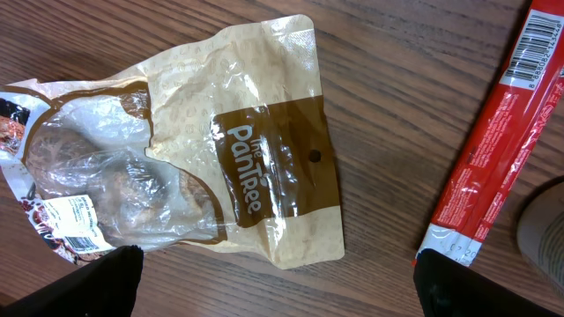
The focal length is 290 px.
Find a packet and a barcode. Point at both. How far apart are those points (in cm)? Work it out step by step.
Packet: pixel (525, 95), depth ~ 13.5 cm
Barcode: pixel (533, 52), depth ~ 13.0 cm
Gap in the image plane ~ 1.9 cm
Depth gap = 13.5 - 13.0 = 0.5 cm
Straight-line distance = sqrt(gap in the image plane**2 + depth gap**2) = sqrt(1.9**2 + 0.5**2) = 2.0 cm
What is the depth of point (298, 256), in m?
0.19
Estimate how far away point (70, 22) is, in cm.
17.9
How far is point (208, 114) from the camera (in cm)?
15.8
